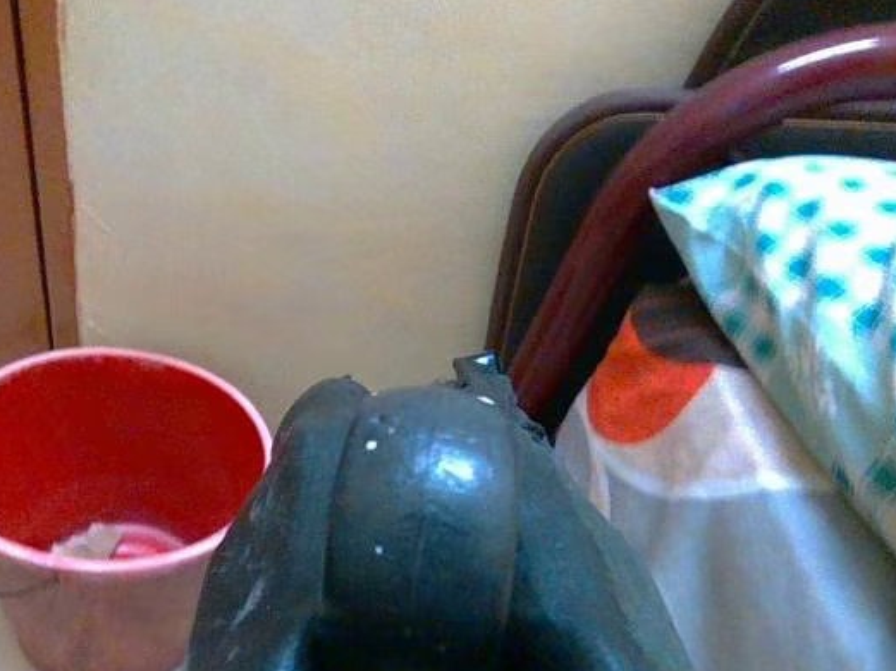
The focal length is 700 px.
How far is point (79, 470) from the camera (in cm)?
77.0
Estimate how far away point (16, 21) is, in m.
0.569
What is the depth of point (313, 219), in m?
0.657
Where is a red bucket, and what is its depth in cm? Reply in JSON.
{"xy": [102, 492], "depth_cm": 79.7}
